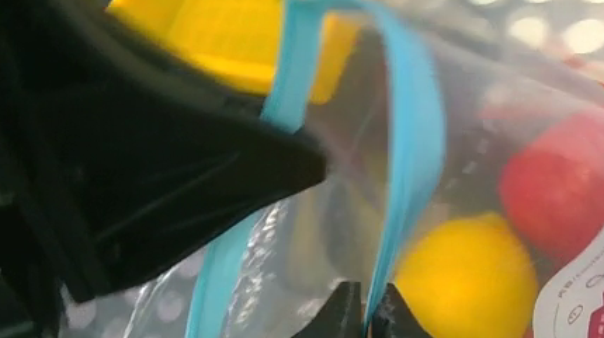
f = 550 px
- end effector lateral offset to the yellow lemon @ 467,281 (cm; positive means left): -4
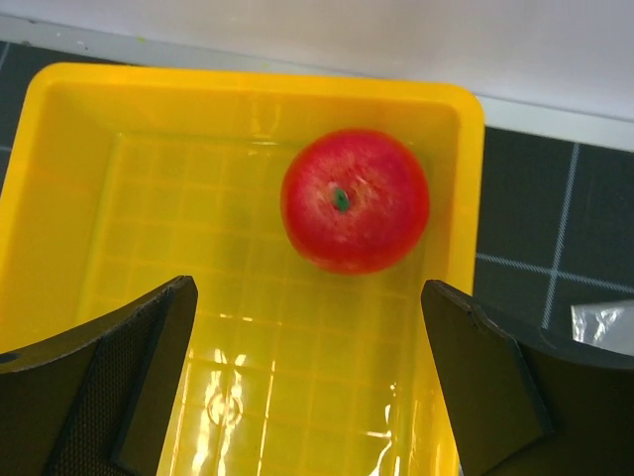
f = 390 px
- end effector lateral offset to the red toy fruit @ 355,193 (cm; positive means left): -2
